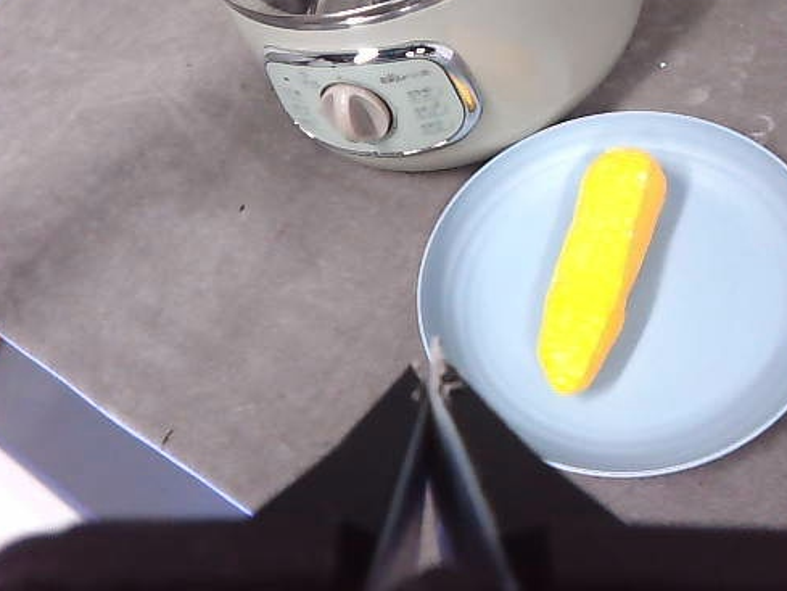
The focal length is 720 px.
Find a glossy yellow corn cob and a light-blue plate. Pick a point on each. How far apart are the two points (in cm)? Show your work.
Glossy yellow corn cob: pixel (620, 202), depth ≈ 35.6 cm
Light-blue plate: pixel (734, 300), depth ≈ 34.9 cm
Difference across the image ≈ 7.1 cm
Depth difference = 35.6 − 34.9 = 0.7 cm
Distance = √(difference across the image² + depth difference²) = √(7.1² + 0.7²) = 7.1 cm
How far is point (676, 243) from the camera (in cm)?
37.4
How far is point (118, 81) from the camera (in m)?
0.624
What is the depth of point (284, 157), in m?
0.510
